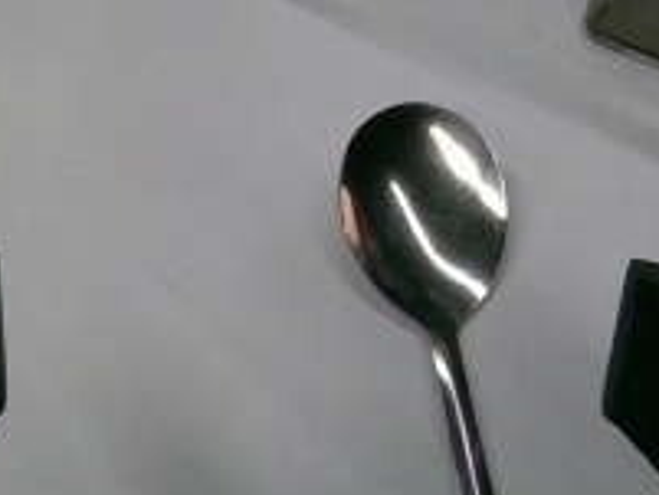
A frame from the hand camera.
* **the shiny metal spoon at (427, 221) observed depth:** 155 mm
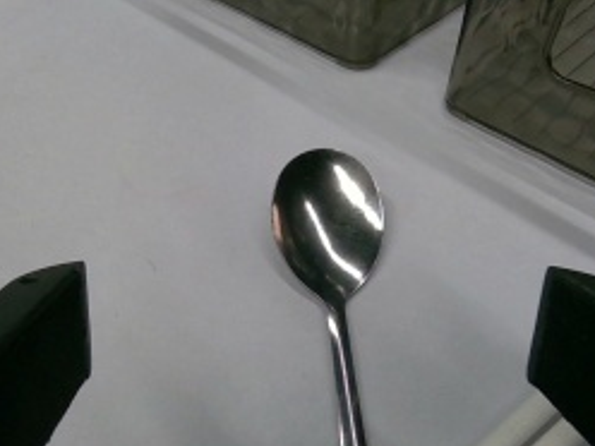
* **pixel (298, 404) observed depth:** 137 mm
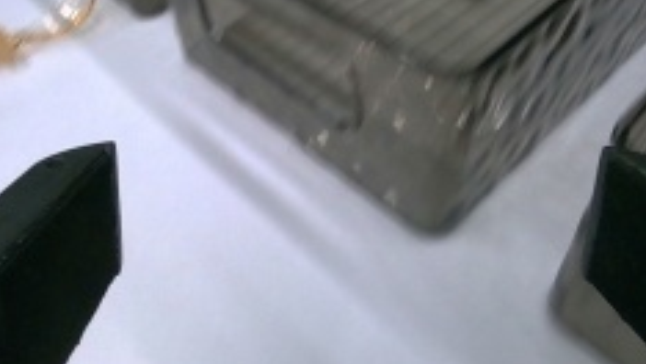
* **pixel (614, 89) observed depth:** 249 mm
